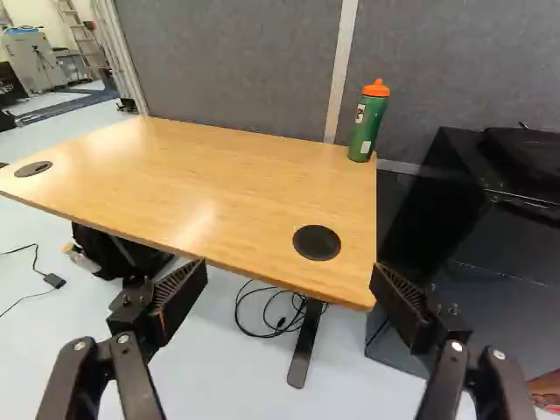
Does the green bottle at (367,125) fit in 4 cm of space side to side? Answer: Nope.
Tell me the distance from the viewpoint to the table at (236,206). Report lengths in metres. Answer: The table at (236,206) sits about 0.495 m away.
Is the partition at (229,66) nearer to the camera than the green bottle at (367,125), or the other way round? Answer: Should be the green bottle.
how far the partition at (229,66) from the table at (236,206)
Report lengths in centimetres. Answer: Close to 57.2 cm.
